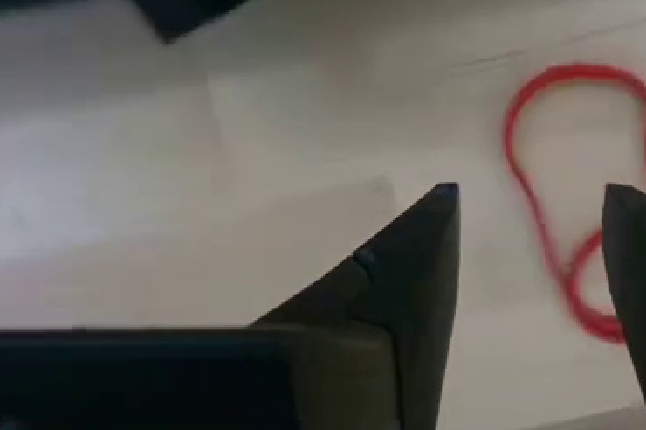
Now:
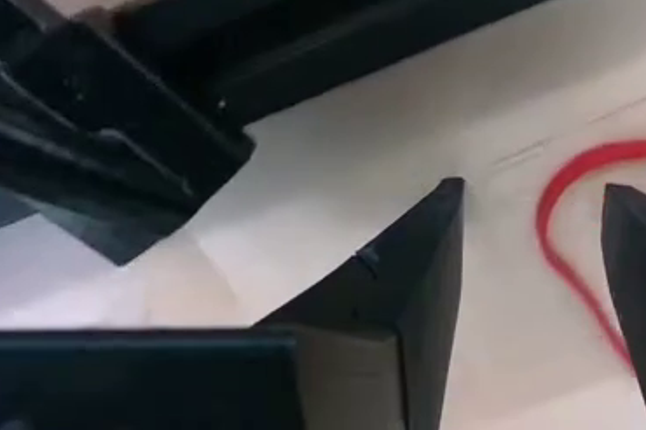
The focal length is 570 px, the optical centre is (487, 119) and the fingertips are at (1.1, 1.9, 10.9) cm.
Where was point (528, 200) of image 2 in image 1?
[498, 105]
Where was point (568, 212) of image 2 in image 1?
[529, 121]
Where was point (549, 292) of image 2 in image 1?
[504, 197]
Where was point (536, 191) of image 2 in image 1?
[507, 98]
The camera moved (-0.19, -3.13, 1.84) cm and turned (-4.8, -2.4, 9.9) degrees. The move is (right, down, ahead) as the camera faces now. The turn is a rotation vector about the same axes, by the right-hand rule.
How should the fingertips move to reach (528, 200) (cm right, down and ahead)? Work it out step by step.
Same point in image 1: (498, 105)
Lens distortion: small
Without the rotation = (498, 105) rotated by (4.8, 2.4, -9.9) degrees = (515, 53)
Parallax in y = 53 - 200 = -147 px
Pixels from centre = 53 - 119 = -66 px
Depth = (focal length * move down - pixels from centre * move ahead) / parallax = (570 * (-3.13) - (-66) * 1.84) / (-147) = (-1784.1 - (-121.44)) / (-147) = -1662.66 / (-147) = 11.3 cm
Right of the camera = (x - centre x) * depth / focal length = (528 - 487) * 11.3 / 570 = 0.8 cm
Down from the camera = (y - centre y) * depth / focal length = (200 - 119) * 11.3 / 570 = 1.6 cm
Offset = (right, down, depth) - fingertips = (0.8, 1.6, 11.3) - (1.1, 1.9, 10.9) = (-0.3, -0.3, 0.4) cm
Is that point where the fingertips would close? yes
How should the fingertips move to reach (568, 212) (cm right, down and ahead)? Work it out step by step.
Same point in image 1: (529, 121)
Lens distortion: small
Without the rotation = (529, 121) rotated by (4.8, 2.4, -9.9) degrees = (549, 64)
Parallax in y = 64 - 212 = -148 px
Pixels from centre = 64 - 119 = -55 px
Depth = (focal length * move down - pixels from centre * move ahead) / parallax = (570 * (-3.13) - (-55) * 1.84) / (-148) = (-1784.1 - (-101.2)) / (-148) = -1682.9 / (-148) = 11.4 cm
Right of the camera = (x - centre x) * depth / focal length = (568 - 487) * 11.4 / 570 = 1.6 cm
Down from the camera = (y - centre y) * depth / focal length = (212 - 119) * 11.4 / 570 = 1.9 cm
Offset = (right, down, depth) - fingertips = (1.6, 1.9, 11.4) - (1.1, 1.9, 10.9) = (0.5, 0.0, 0.5) cm
Is that point where the fingertips would close? yes
